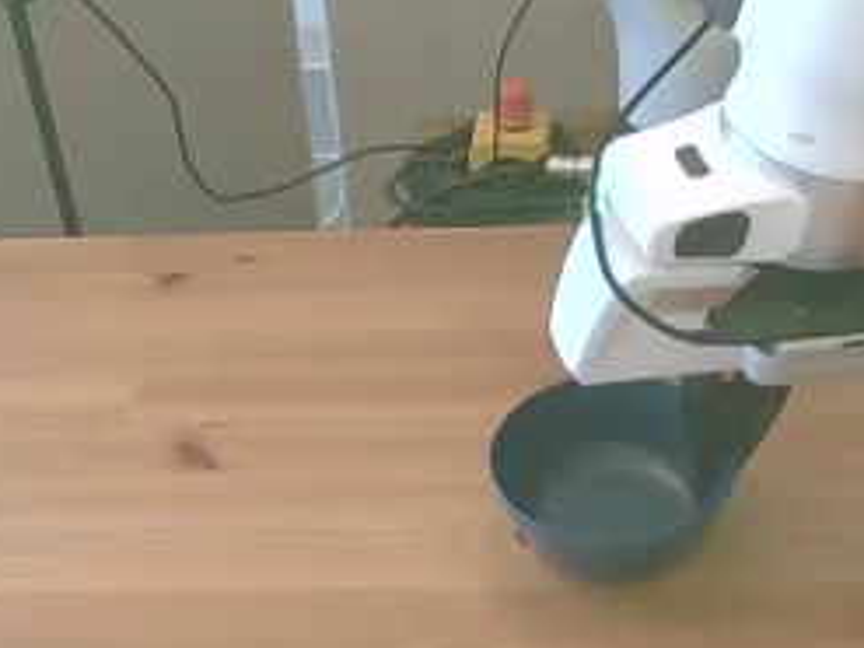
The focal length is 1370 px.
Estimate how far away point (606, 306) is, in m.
0.583
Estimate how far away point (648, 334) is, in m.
0.609
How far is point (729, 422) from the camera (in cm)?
67.6
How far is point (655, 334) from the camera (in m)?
0.610
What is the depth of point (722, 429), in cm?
67.8
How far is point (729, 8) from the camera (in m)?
0.569
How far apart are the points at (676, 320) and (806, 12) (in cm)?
15.3
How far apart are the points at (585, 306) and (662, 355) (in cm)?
5.1
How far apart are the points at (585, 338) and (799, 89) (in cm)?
14.0
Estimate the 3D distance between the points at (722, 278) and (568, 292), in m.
0.069
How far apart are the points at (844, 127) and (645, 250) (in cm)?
9.1
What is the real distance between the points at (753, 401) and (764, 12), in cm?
21.2
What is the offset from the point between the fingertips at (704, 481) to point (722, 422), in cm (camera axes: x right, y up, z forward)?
0.1, 3.4, -4.5
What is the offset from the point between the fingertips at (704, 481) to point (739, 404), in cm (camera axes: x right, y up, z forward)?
1.0, 4.3, -4.2
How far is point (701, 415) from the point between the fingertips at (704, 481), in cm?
6.4
